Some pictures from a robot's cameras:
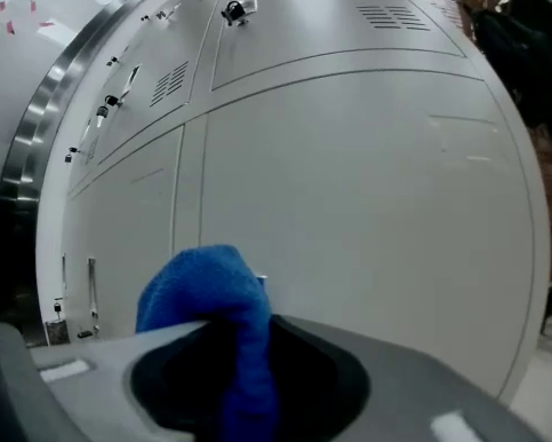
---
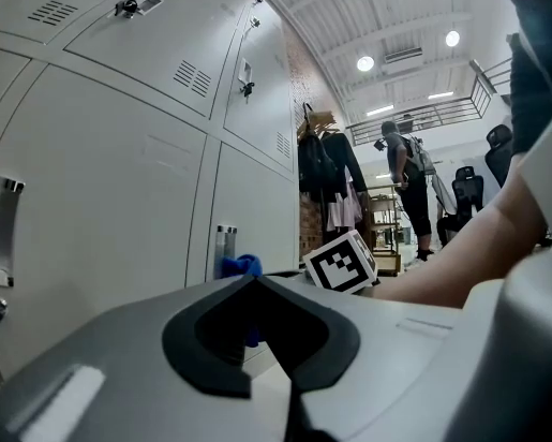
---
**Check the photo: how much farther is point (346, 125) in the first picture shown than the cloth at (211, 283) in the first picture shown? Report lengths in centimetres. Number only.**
4

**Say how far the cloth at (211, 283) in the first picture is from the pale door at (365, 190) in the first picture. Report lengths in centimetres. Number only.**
10

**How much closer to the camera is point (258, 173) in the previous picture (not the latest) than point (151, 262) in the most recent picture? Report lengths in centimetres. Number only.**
4

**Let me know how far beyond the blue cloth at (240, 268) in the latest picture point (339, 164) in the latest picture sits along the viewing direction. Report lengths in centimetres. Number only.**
103

